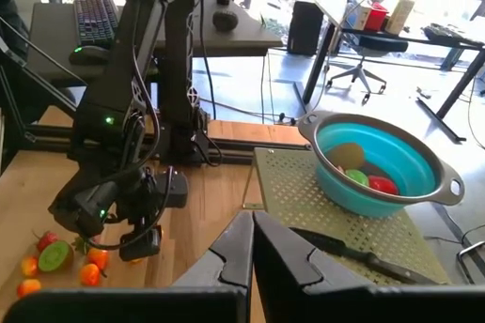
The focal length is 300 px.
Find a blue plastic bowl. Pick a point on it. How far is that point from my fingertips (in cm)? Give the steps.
Where the fingertips would meet: pixel (256, 220), depth ≈ 10.9 cm
Blue plastic bowl: pixel (422, 176), depth ≈ 46.1 cm
Ahead = object depth - fingertip depth = 46.1 - 10.9 = 35.2 cm
Right of the fingertips ≈ 28.9 cm
Down from the fingertips ≈ -0.6 cm
Distance = sqrt(ahead^2 + right^2 + down^2) = sqrt(35.2^2 + 28.9^2 + (-0.6)^2) = 45.5 cm
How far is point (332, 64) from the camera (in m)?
3.368
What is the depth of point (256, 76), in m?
3.100
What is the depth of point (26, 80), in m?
0.577
